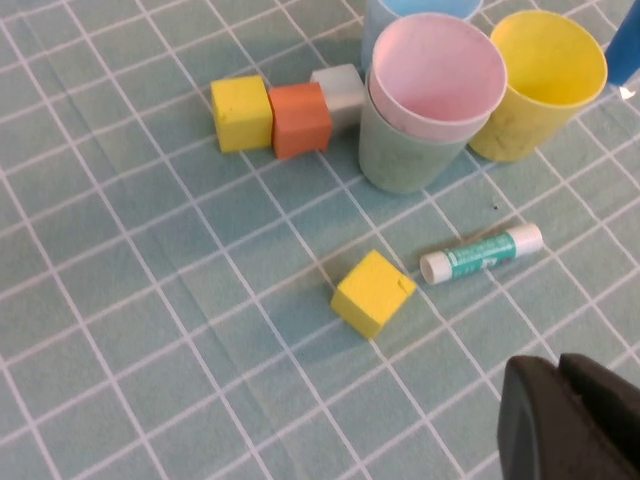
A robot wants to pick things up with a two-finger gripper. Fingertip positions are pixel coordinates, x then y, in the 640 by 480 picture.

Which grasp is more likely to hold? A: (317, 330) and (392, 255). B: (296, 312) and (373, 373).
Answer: A

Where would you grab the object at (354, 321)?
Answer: [[334, 271], [402, 332]]

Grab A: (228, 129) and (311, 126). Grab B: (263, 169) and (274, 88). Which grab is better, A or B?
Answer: B

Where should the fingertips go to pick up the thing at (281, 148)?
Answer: [[266, 83], [286, 173]]

